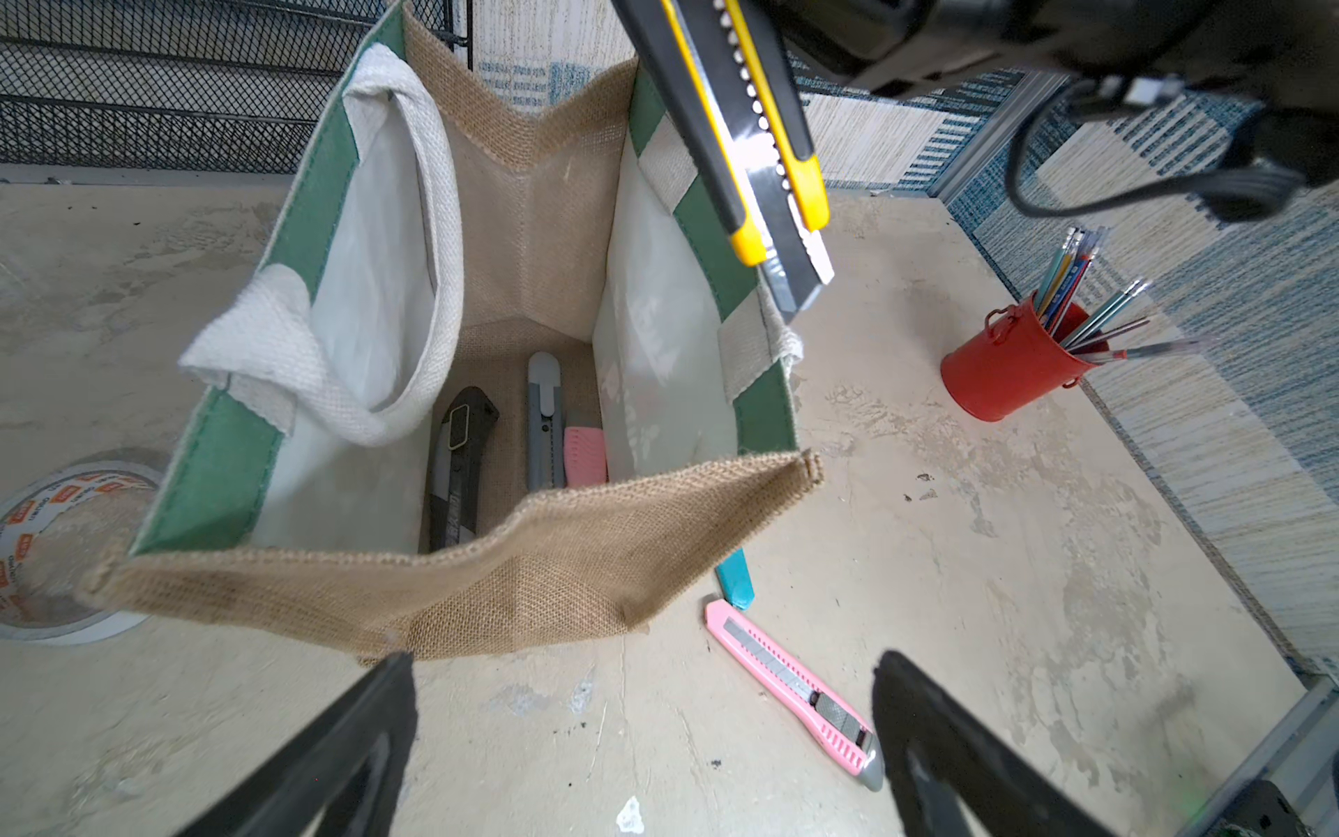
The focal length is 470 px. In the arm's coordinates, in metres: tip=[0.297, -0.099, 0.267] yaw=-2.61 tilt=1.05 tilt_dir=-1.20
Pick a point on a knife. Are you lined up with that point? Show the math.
Knife: pixel (746, 144)
Spot straight below the gripper: (541, 705)
Error right in the picture ≈ 0.016 m
Error up in the picture ≈ 0.114 m
Picture right, in the arm's axes = (cos(yaw), sin(yaw)) = (cos(-2.61), sin(-2.61)) = (-0.862, -0.507)
Picture up, in the arm's axes = (-sin(yaw), cos(yaw)) = (0.507, -0.862)
Move = error right · picture right + error up · picture up = 0.016 · (-0.862, -0.507) + 0.114 · (0.507, -0.862) = (0.044, -0.106) m
New position = tip + move = (0.297, -0.099) + (0.044, -0.106) = (0.341, -0.205) m
Length of the move = √(0.044² + (-0.106)²) = 0.115 m
Lined up (within 0.02 m)? 0.115 ≥ 0.02, so no
